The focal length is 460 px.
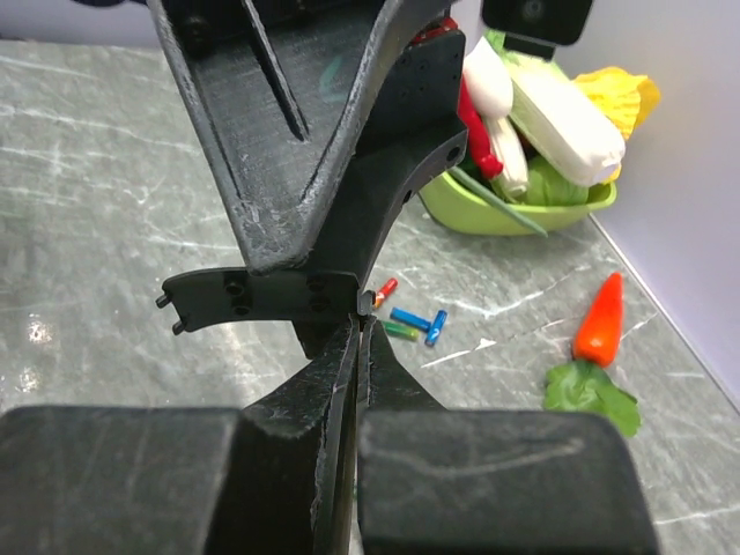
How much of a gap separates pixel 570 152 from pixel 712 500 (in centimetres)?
39.4

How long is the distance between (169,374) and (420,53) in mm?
322

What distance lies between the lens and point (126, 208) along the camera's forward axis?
44.3 cm

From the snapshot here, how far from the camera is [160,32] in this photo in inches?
4.52

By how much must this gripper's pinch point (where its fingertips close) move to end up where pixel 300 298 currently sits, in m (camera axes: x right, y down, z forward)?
(-0.019, -0.011, -0.007)

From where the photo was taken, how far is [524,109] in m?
0.517

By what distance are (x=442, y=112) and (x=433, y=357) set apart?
30.7cm

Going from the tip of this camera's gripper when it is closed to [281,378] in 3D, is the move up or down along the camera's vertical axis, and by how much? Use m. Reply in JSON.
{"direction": "down", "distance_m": 0.073}

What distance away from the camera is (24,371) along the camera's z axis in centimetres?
33.8

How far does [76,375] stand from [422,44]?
0.350 m

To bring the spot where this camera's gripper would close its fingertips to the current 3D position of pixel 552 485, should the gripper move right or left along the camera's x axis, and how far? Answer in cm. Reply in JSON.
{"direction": "right", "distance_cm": 1.7}

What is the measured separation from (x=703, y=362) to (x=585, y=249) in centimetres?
20.7

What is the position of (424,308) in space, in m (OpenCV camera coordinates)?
(0.050, 0.036, 0.490)

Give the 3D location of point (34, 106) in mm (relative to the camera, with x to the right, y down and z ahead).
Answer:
(-366, -178, 477)

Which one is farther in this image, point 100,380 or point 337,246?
point 100,380

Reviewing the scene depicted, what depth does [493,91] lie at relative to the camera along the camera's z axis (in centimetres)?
49.2

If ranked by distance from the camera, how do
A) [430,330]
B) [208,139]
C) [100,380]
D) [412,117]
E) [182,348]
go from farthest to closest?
[430,330] > [182,348] > [100,380] > [412,117] > [208,139]

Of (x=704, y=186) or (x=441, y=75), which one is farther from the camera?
(x=704, y=186)

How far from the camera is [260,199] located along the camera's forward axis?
10.6cm

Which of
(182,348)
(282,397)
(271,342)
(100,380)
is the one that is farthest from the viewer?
(271,342)

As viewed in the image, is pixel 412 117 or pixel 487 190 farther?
pixel 487 190

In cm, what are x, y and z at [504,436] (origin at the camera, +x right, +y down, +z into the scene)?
(0.9, 1.2, 3.2)

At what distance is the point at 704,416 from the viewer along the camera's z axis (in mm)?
533

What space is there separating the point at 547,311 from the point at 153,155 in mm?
484

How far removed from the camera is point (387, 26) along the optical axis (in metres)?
0.118

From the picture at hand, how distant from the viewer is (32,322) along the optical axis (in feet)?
1.179

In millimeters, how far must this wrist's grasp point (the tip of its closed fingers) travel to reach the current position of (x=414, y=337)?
315
